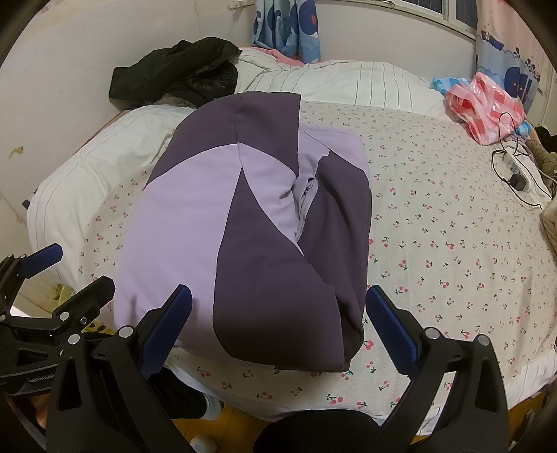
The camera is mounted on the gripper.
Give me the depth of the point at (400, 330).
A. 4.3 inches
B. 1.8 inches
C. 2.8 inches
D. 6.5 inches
C. 2.8 inches
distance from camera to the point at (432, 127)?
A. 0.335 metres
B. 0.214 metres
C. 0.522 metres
C. 0.522 metres
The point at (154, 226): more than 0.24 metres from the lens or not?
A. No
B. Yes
A. No
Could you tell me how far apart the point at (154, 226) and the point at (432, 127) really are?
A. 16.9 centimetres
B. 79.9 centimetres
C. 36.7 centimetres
B. 79.9 centimetres
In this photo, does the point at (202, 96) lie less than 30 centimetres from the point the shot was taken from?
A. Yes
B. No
B. No
